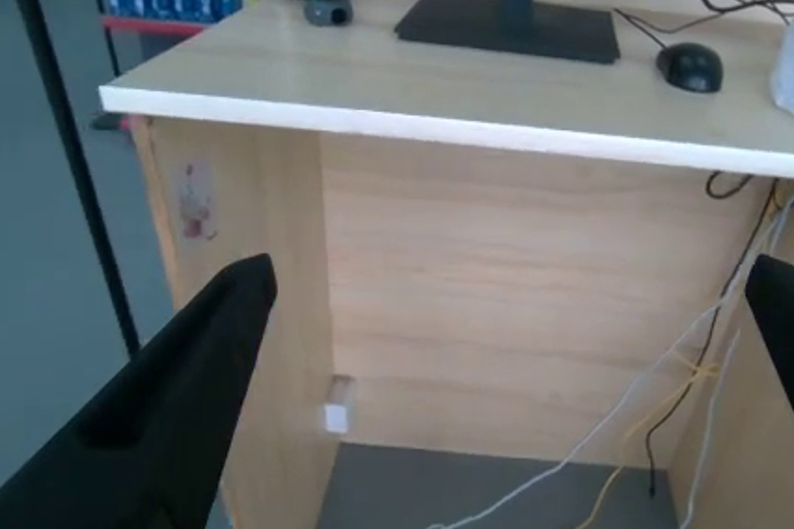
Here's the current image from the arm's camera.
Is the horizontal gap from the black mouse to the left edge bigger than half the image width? yes
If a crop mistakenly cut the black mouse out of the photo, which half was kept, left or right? left
